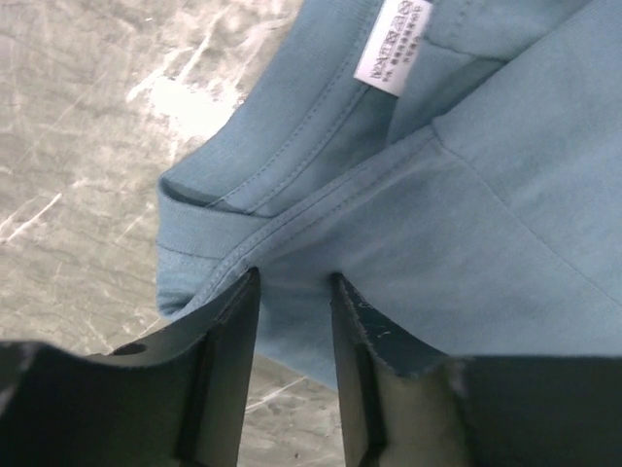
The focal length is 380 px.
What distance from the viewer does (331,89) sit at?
11.8 centimetres

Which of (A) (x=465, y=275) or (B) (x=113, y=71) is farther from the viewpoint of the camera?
(A) (x=465, y=275)

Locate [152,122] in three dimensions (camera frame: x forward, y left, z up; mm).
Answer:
(129, 54, 39)

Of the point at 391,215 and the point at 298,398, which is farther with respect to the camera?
the point at 298,398

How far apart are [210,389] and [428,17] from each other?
0.109 meters

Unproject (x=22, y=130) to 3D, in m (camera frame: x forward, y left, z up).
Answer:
(0.133, 0.102, 0.037)

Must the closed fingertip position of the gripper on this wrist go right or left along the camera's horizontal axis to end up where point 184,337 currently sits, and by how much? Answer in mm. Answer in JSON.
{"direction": "left", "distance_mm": 22}

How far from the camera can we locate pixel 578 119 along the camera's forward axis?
11.4cm

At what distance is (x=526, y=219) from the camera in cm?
13.1

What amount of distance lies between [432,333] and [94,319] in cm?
15.0

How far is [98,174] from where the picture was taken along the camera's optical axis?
5.48 inches

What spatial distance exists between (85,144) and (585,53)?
16.1 centimetres

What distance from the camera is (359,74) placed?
0.113m

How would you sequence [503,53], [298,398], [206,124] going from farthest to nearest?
1. [298,398]
2. [206,124]
3. [503,53]

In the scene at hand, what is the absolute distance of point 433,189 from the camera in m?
0.127

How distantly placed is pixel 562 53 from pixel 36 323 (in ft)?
0.751

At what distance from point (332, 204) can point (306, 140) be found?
0.91 inches

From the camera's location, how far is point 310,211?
0.132 meters

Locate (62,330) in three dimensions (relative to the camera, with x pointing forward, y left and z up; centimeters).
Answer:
(17.6, 11.5, -4.4)

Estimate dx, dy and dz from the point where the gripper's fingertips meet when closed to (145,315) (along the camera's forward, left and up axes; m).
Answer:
(0.019, 0.067, -0.018)

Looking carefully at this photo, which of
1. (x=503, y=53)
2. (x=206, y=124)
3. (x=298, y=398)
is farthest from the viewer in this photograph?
(x=298, y=398)

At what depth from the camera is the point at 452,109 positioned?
0.371 ft

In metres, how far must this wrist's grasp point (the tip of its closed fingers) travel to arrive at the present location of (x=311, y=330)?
0.025

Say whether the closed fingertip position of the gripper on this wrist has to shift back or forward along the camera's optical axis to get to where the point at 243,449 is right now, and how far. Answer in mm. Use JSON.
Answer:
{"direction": "forward", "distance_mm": 59}

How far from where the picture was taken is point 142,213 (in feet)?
0.478

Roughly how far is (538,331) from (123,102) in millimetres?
178

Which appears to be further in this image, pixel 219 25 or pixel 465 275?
pixel 465 275
